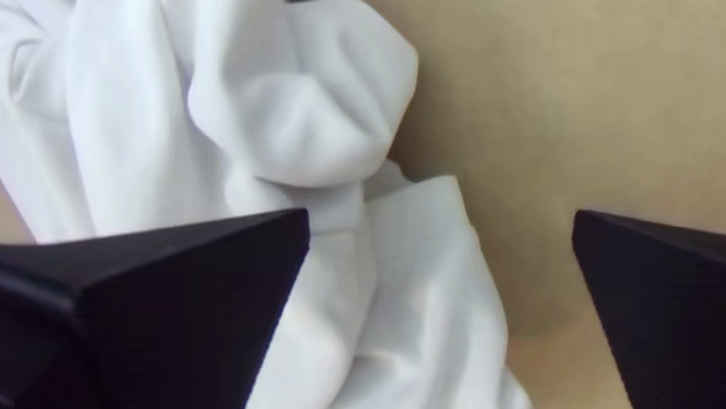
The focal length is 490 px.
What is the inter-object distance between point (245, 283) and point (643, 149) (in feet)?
0.57

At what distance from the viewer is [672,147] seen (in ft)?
0.59

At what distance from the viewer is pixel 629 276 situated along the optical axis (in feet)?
0.28

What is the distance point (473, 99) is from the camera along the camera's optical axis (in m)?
0.20

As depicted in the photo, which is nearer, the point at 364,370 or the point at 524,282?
the point at 364,370

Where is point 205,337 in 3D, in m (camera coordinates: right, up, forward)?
(-0.027, -0.023, 0.077)

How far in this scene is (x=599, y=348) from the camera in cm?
20.3

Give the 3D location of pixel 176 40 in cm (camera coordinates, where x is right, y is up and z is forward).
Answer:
(-6.0, 4.7, 13.8)

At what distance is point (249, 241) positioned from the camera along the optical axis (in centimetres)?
9.0

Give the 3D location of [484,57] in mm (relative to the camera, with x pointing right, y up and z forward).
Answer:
(51, 61, 192)

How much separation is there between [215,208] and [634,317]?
0.12m

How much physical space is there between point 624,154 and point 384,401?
13.9 centimetres

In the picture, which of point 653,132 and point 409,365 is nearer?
point 409,365

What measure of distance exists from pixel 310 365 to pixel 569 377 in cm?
12.8

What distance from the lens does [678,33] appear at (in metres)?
0.17

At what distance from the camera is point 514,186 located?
19.8 centimetres

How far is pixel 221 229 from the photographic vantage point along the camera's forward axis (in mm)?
85

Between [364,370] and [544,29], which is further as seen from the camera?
[544,29]

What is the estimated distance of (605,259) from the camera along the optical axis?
94 millimetres

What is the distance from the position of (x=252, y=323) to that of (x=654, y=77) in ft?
0.61

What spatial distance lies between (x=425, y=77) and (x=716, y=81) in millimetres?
134
